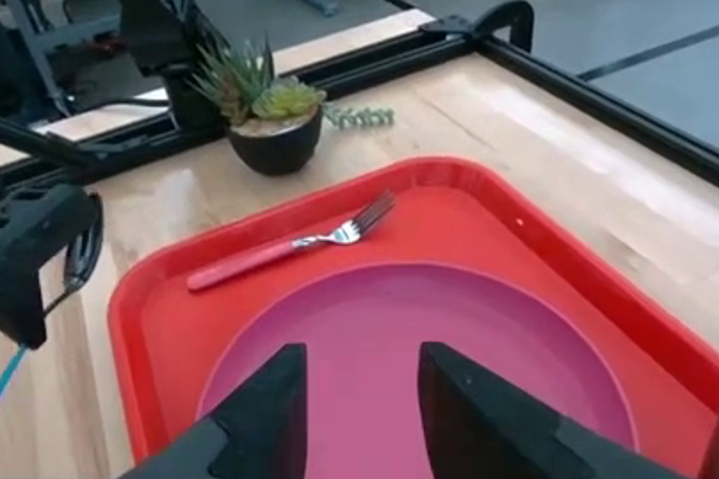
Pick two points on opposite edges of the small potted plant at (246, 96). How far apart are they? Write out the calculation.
Real size ≈ 14.7 cm
Edges: (205, 61), (312, 152)
Size in the image = sqrt((312 - 205)^2 + (152 - 61)^2) = 140 px
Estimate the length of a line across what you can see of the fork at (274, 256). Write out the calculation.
Real size ≈ 18.5 cm
Edges: (193, 290), (391, 209)
Size in the image = sqrt((391 - 193)^2 + (290 - 209)^2) = 214 px
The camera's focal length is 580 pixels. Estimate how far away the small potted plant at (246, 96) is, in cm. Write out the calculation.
Distance = focal length * real size / size in the image = 580 * 14.7 / 140 = 60.9 cm
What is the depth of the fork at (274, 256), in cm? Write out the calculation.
Distance = focal length * real size / size in the image = 580 * 18.5 / 214 = 50.1 cm
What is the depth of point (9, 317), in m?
0.304
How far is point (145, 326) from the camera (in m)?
0.460
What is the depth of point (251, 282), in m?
0.480
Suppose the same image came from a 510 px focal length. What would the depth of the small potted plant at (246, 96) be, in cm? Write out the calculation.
Distance = focal length * real size / size in the image = 510 * 14.7 / 140 = 53.5 cm
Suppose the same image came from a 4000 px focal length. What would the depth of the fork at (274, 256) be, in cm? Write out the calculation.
Distance = focal length * real size / size in the image = 4000 * 18.5 / 214 = 345.8 cm
